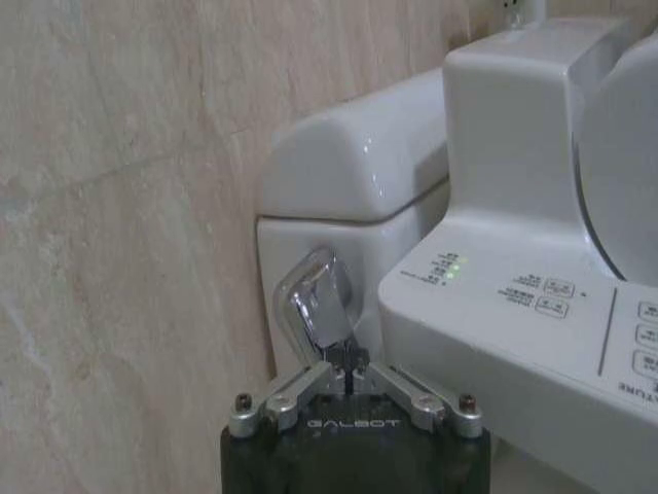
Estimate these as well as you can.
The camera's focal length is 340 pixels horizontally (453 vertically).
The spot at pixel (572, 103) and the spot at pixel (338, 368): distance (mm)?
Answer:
about 163 mm
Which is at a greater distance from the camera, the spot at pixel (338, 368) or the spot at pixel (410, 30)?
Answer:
the spot at pixel (410, 30)
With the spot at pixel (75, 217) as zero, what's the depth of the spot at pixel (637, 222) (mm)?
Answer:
about -66 mm
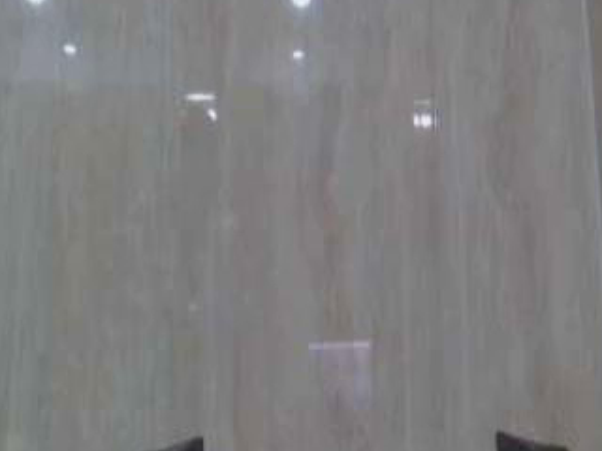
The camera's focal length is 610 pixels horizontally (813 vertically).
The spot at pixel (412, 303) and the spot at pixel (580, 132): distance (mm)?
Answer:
about 244 mm
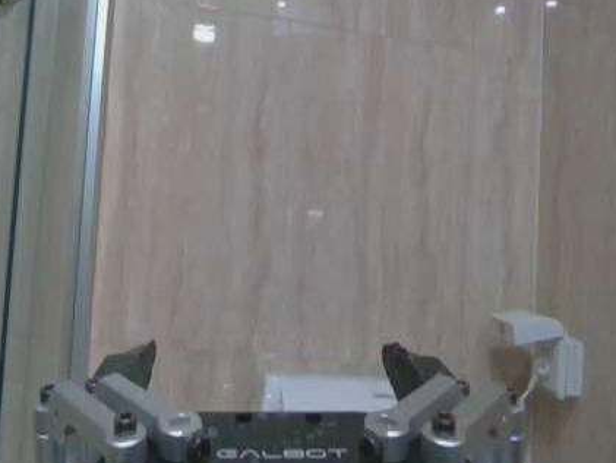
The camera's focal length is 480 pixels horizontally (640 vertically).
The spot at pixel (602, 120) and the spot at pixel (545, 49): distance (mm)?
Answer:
about 239 mm
